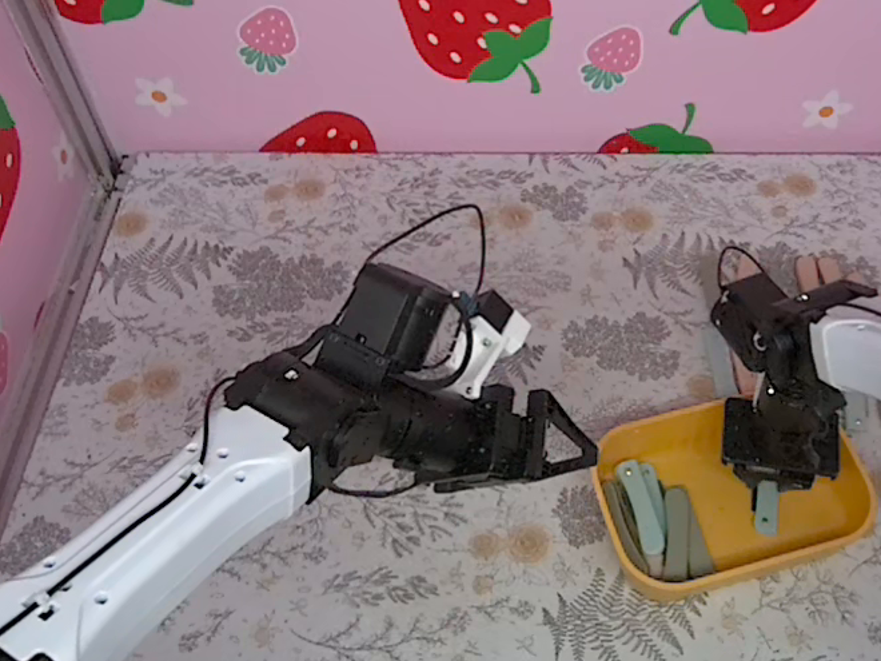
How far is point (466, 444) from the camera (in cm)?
69.1
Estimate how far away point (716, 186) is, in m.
1.22
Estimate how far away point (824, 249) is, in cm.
114.9
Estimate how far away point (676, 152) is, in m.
1.25
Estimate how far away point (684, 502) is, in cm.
92.9
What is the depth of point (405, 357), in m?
0.65
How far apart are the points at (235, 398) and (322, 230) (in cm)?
60.5
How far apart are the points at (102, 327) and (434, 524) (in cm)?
44.5
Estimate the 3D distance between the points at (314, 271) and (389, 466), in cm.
27.0
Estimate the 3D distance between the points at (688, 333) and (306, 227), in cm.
46.8
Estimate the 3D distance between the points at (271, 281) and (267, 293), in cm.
1.7
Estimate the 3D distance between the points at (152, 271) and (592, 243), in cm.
51.2
